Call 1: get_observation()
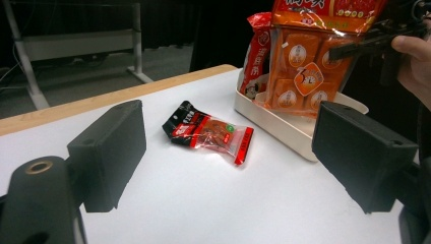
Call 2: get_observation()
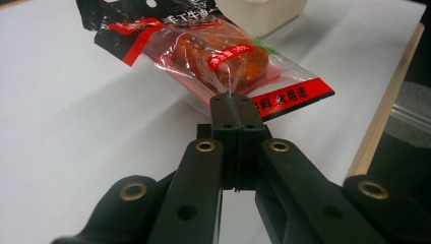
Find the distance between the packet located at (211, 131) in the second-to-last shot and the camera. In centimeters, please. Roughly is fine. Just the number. 39
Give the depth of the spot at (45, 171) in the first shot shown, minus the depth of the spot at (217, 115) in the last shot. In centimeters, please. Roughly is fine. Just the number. -3
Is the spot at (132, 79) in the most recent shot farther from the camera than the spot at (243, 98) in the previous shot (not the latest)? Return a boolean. false
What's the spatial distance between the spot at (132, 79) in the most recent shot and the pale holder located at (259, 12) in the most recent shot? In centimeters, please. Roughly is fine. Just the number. 16
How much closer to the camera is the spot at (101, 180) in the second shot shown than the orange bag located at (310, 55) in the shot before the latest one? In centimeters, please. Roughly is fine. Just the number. 22
